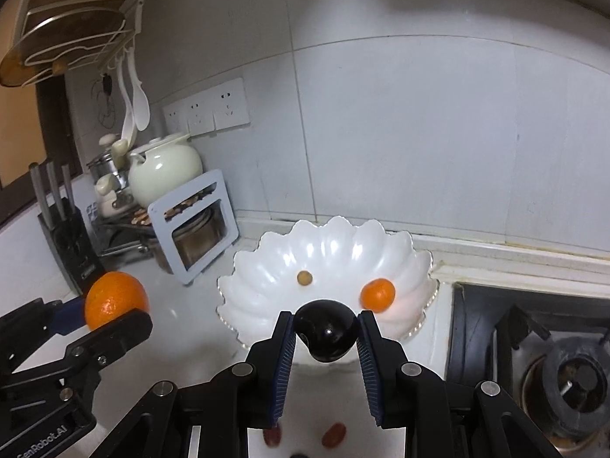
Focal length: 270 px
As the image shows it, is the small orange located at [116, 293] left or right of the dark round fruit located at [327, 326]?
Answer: left
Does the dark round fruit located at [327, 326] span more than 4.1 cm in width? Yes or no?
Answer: no
